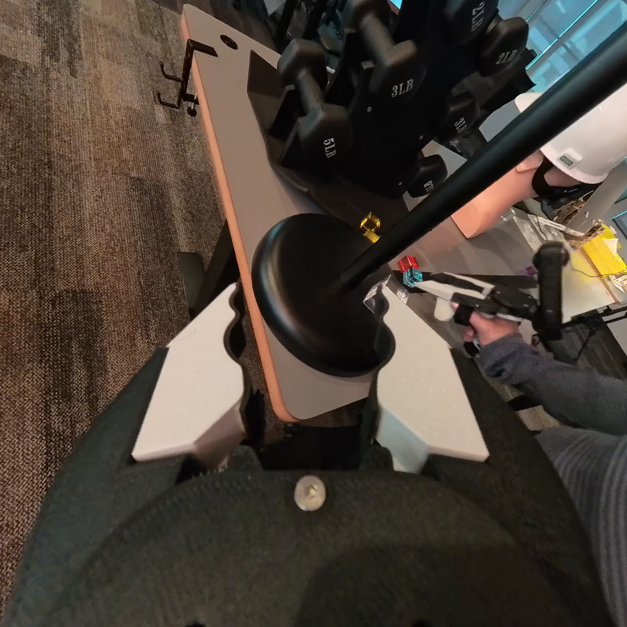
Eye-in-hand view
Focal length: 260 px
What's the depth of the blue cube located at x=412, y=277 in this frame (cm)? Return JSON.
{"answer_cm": 48}
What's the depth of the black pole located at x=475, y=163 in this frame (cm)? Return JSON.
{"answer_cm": 21}
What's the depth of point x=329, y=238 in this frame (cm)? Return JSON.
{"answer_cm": 38}
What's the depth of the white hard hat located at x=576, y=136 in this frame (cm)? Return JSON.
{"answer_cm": 52}
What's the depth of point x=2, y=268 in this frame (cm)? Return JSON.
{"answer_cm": 74}
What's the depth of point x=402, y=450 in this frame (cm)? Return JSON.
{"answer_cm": 7}
